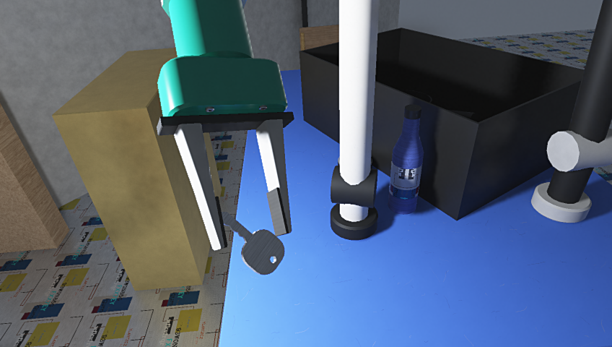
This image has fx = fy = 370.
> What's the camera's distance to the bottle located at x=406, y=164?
That's 71.9 cm.
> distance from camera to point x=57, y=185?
Looks like 241.6 cm.
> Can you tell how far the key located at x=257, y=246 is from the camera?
22.6 cm or so.
